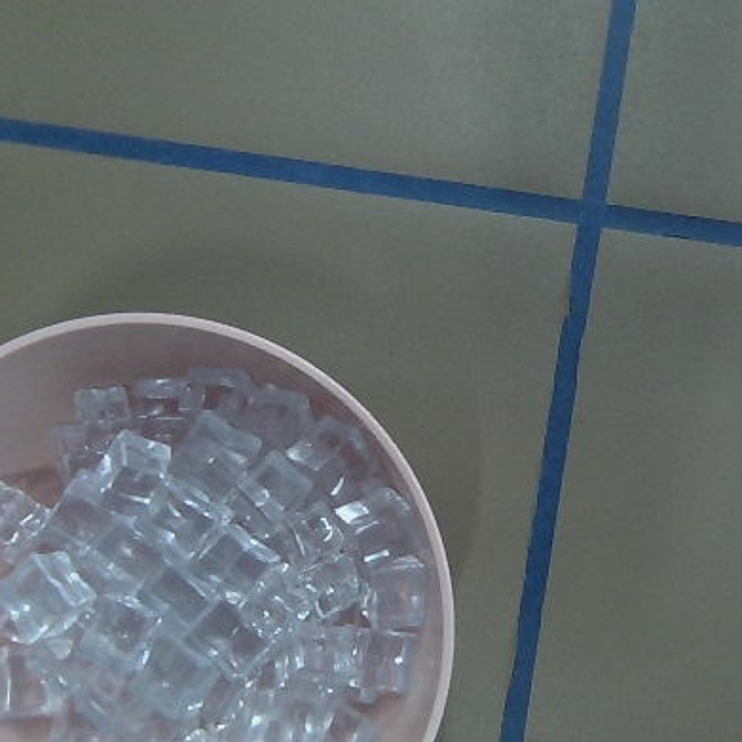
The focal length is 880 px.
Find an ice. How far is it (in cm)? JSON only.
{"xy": [40, 598], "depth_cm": 31.5}
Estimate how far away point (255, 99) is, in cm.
37.7
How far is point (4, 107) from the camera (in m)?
0.378
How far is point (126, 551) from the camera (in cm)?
32.2
